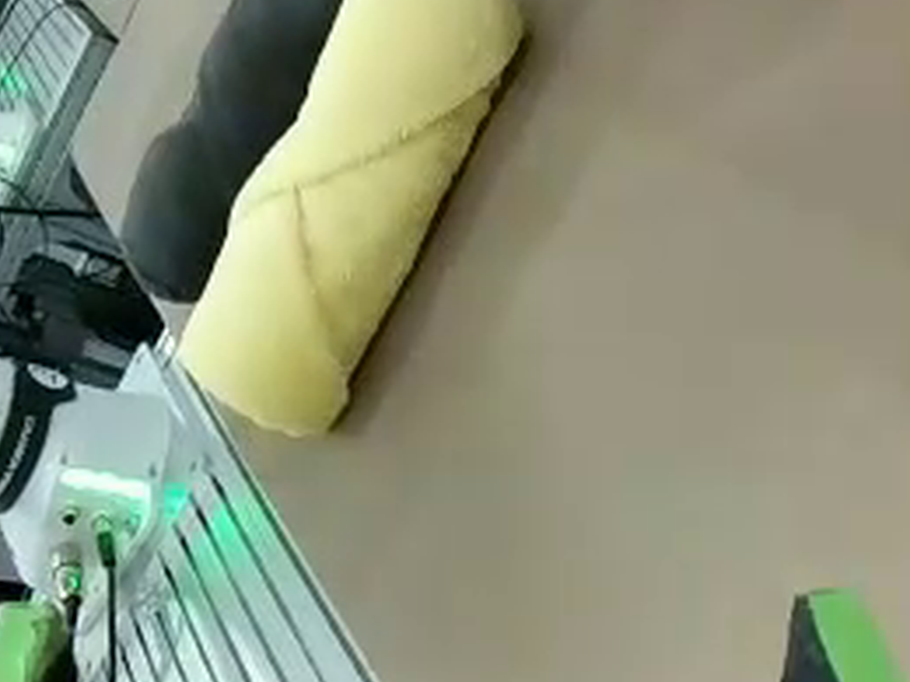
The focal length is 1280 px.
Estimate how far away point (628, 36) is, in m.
0.49
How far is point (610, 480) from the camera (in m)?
0.42
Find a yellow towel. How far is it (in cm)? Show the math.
Position in the image: (337, 208)
Endpoints: (280, 142), (431, 216)
Span in pixels = √((431 − 280)² + (216 − 142)²) = 168 px
Actual span ≈ 7.2 cm
Distance = focal length × actual span / span in pixels = 1280 × 7.2 / 168 = 54.9 cm
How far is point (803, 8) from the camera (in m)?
0.42
